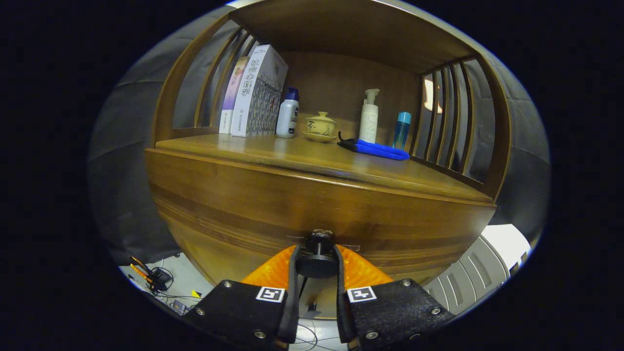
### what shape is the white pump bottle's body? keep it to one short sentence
it's a tall, upright cylinder.

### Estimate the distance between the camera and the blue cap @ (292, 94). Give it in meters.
0.308 m.

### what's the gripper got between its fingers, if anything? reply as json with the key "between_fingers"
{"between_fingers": "black knob"}

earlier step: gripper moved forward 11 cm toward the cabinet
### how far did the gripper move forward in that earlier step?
11 cm

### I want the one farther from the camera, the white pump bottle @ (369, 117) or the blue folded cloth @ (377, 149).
The white pump bottle.

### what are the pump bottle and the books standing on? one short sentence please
they're standing on a brown wooden shelf with slatted sides.

